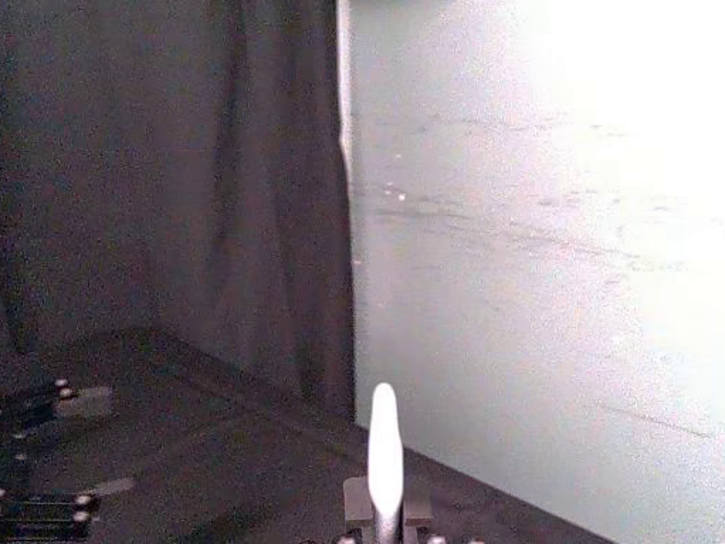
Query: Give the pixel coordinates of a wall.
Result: 660,156
